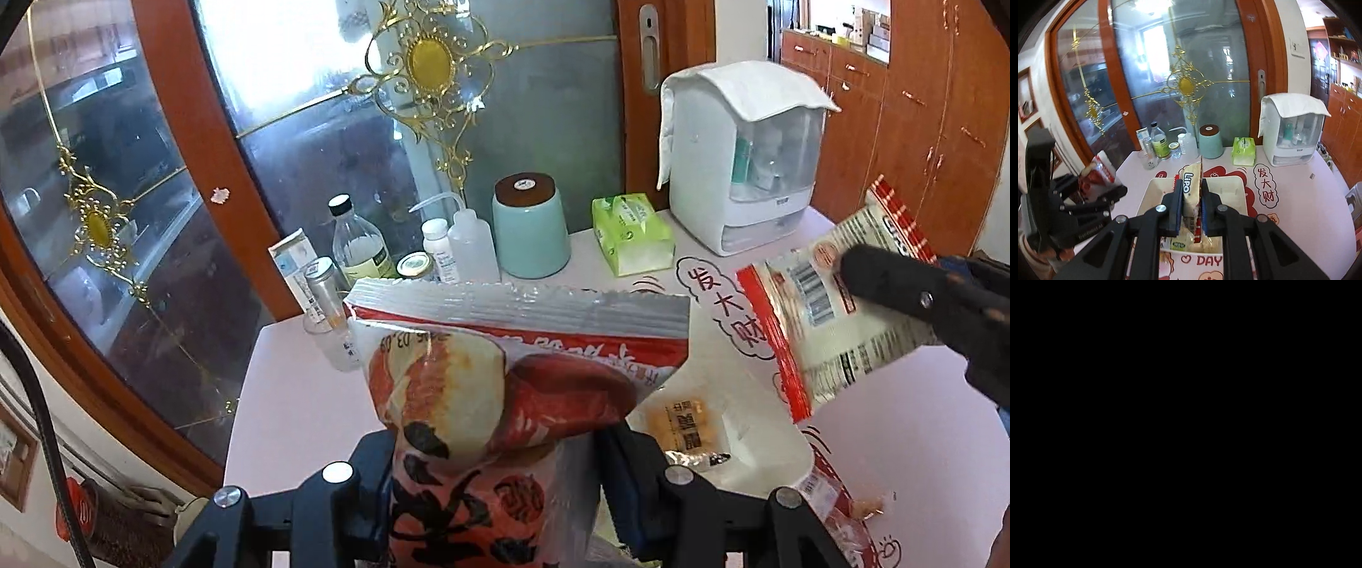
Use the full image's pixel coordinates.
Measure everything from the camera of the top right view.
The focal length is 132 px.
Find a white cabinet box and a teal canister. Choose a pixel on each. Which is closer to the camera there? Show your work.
White cabinet box: at (1293, 134), depth ≈ 39.6 cm
Teal canister: at (1210, 141), depth ≈ 56.2 cm
Depths: 39.6 < 56.2
Closer: white cabinet box
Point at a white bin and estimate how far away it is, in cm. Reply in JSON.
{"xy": [1235, 194], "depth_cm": 42.8}
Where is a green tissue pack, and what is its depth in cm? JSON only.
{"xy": [1243, 150], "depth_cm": 51.3}
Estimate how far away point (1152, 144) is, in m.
0.653
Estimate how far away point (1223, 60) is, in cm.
45.8
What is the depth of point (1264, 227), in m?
0.052
